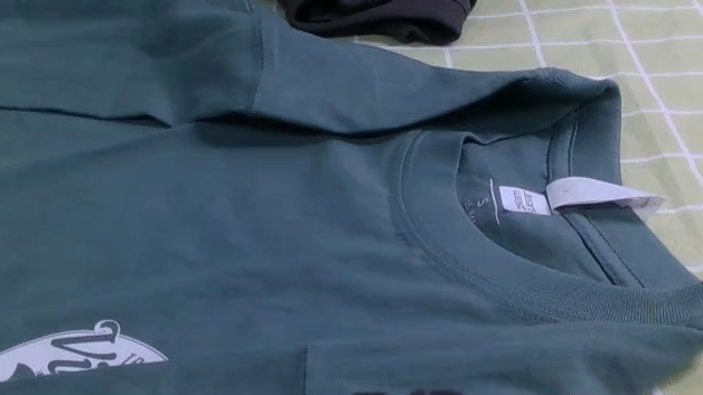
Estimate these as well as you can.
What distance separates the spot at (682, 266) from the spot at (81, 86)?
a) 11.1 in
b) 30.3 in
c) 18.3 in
a)
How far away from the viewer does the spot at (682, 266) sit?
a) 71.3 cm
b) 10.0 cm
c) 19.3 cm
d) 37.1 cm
d)
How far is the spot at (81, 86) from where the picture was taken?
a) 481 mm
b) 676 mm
a)
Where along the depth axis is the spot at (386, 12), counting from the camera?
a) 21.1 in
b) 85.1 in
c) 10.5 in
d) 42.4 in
a)
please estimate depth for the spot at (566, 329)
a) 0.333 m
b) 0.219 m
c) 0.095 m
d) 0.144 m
a)
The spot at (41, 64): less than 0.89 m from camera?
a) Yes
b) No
a)
